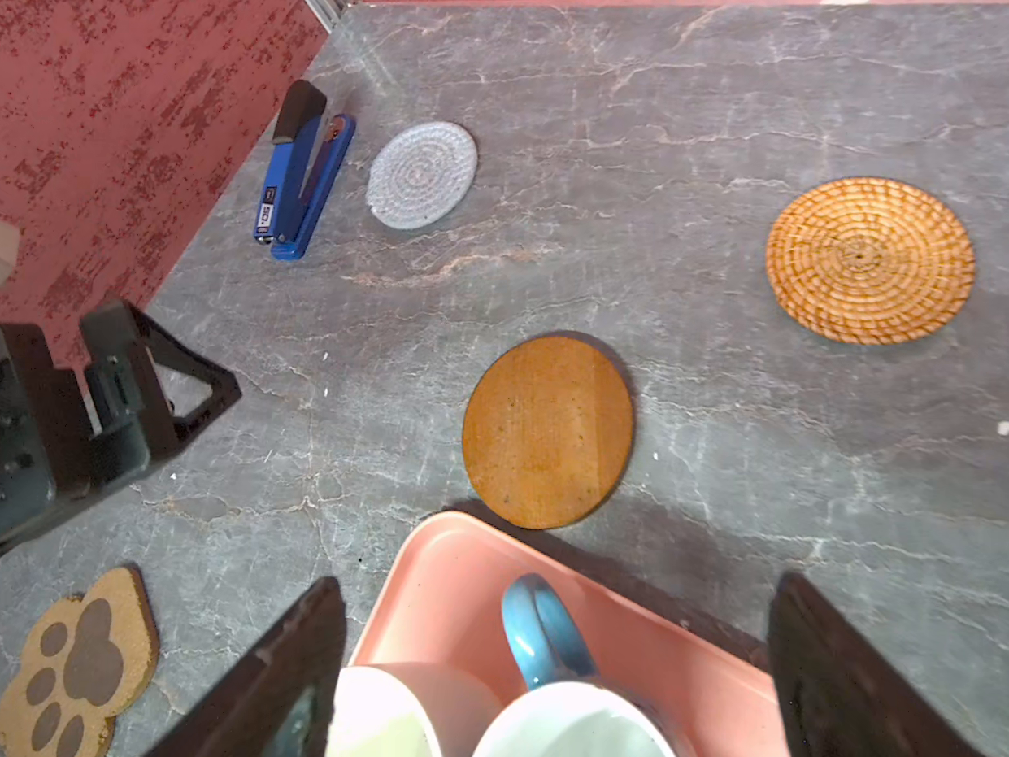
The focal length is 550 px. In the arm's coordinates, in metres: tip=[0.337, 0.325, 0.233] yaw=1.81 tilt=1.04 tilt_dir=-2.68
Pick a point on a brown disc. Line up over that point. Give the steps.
Brown disc: at (550, 411)
Spot straight below the gripper: (694, 632)
Error right in the image ≈ -0.071 m
Error up in the image ≈ 0.111 m
Image right, in the arm's axes = (cos(yaw), sin(yaw)) = (cos(1.81), sin(1.81)) = (-0.237, 0.972)
Image up, in the arm's axes = (-sin(yaw), cos(yaw)) = (-0.972, -0.237)
Move = error right × image right + error up × image up = -0.071 × (-0.237, 0.972) + 0.111 × (-0.972, -0.237) = (-0.091, -0.095) m
Target = tip + move = (0.337, 0.325) + (-0.091, -0.095) = (0.246, 0.230) m
Distance to move = √((-0.091)² + (-0.095)²) = 0.132 m
Lined up to begin with (within 0.02 m)? 0.132 ≥ 0.02, so no
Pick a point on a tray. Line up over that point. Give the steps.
Tray: at (458, 561)
Spot straight below the gripper: (694, 632)
Error right in the image ≈ -0.131 m
Error up in the image ≈ 0.035 m
Image right, in the arm's axes = (cos(yaw), sin(yaw)) = (cos(1.81), sin(1.81)) = (-0.237, 0.972)
Image up, in the arm's axes = (-sin(yaw), cos(yaw)) = (-0.972, -0.237)
Move = error right × image right + error up × image up = -0.131 × (-0.237, 0.972) + 0.035 × (-0.972, -0.237) = (-0.003, -0.136) m
Target = tip + move = (0.337, 0.325) + (-0.003, -0.136) = (0.334, 0.189) m
Distance to move = √((-0.003)² + (-0.136)²) = 0.136 m
Lined up to begin with (within 0.02 m)? 0.136 ≥ 0.02, so no
